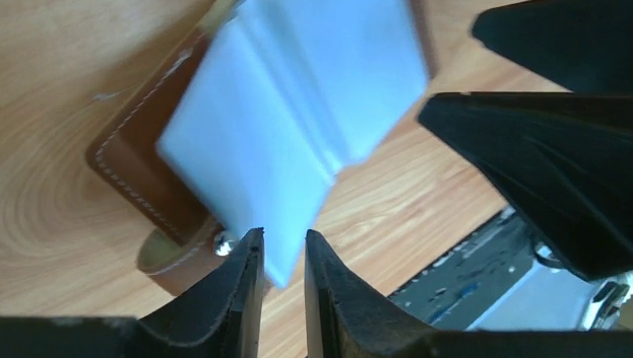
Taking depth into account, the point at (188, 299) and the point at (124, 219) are 9 centimetres apart.
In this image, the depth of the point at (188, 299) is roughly 8 centimetres.
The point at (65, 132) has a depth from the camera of 14 centimetres.
